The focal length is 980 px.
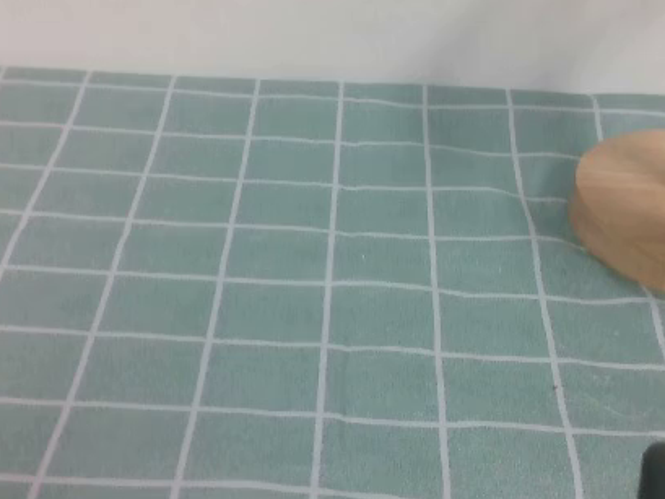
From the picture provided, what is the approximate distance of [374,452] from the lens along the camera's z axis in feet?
1.285

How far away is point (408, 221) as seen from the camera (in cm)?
51.3

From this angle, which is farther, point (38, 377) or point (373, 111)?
point (373, 111)

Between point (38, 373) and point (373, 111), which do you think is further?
point (373, 111)

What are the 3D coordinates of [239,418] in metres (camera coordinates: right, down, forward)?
(-0.039, 0.071, 0.409)

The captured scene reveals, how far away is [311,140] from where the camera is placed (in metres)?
0.574

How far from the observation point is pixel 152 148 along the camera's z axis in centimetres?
56.8

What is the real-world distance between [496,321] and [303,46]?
232mm

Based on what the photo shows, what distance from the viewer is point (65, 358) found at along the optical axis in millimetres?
441

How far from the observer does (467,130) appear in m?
0.580

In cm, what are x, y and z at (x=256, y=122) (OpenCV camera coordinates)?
(-4.5, -7.5, 58.8)

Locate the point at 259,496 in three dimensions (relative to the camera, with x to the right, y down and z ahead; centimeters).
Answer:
(-2.9, 9.7, 38.2)

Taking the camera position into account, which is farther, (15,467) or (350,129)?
(350,129)

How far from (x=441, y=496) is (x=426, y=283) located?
122 mm

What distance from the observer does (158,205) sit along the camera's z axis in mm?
526

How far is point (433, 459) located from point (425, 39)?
0.289 m

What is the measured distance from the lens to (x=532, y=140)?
22.48 inches

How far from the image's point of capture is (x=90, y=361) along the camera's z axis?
439mm

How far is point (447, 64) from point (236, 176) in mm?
149

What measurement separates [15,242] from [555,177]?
288mm

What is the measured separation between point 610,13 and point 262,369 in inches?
12.04
